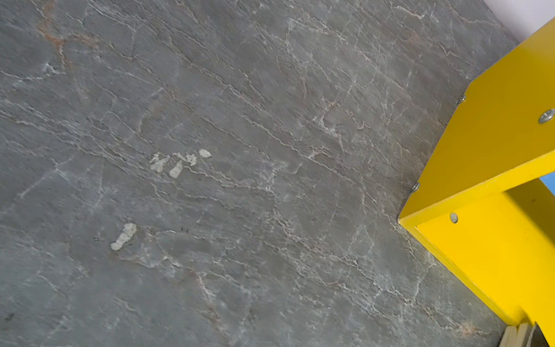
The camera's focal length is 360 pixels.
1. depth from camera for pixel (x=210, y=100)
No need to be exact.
approximately 11 inches
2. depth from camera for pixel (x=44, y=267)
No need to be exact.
approximately 9 inches
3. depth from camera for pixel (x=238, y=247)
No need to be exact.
approximately 10 inches
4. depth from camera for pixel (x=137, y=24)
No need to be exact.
approximately 12 inches
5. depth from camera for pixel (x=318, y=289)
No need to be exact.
approximately 10 inches
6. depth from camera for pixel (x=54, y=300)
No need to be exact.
approximately 9 inches
